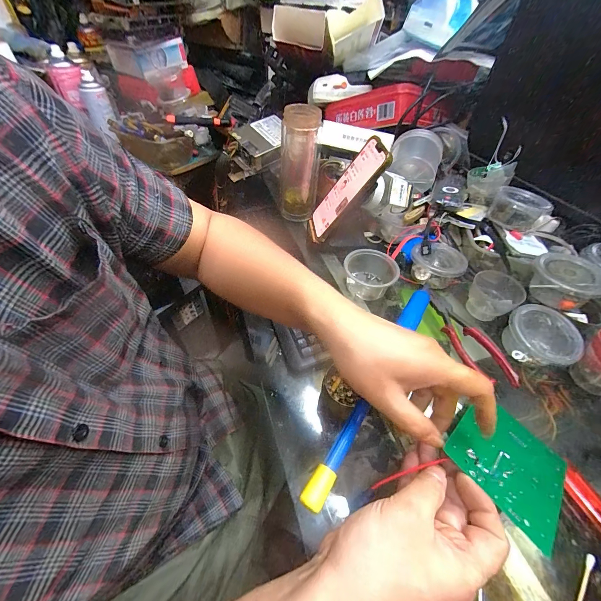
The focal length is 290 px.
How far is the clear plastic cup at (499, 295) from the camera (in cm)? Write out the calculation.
Opposite edges: (467, 295), (526, 295)
True size across the line of sight ≈ 8.3 cm
Size in pixels = 526 - 467 = 59 px
Distance from the camera = focal length · true size / size in pixels = 290 · 8.3 / 59 = 40.8 cm
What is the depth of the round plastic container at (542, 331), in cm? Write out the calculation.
Opposite edges: (501, 341), (584, 341)
True size across the line of sight ≈ 10.4 cm
Size in pixels = 584 - 501 = 83 px
Distance from the camera = focal length · true size / size in pixels = 290 · 10.4 / 83 = 36.3 cm
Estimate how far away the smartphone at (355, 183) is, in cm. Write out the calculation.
Opposite edges: (384, 146), (312, 241)
True size across the line of sight ≈ 18.2 cm
Size in pixels = √((384 - 312)² + (241 - 146)²) = 119 px
Distance from the camera = focal length · true size / size in pixels = 290 · 18.2 / 119 = 44.4 cm
